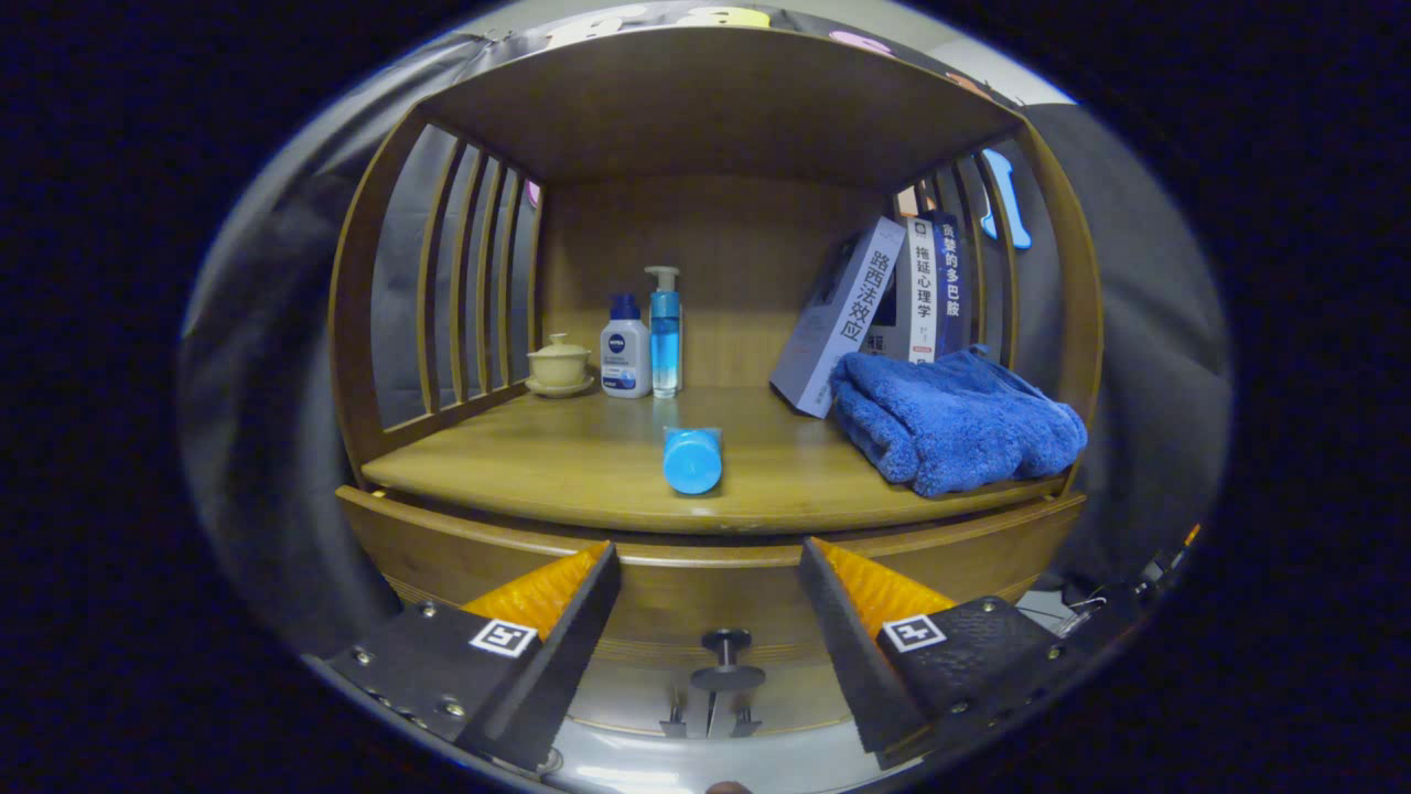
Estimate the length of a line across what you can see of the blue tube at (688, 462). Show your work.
Physical span ≈ 3.0 cm
Edge pixels: (663, 462), (722, 462)
Apparent span = 722 - 663 = 59 px
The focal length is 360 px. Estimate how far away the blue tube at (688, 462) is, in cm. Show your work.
Depth = focal length × physical span / apparent span = 360 × 3.0 / 59 = 18.3 cm
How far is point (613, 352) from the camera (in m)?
0.418
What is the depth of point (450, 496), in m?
0.166
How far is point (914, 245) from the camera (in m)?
0.300
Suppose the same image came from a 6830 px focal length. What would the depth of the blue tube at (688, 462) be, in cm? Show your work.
Depth = focal length × physical span / apparent span = 6830 × 3.0 / 59 = 347.3 cm
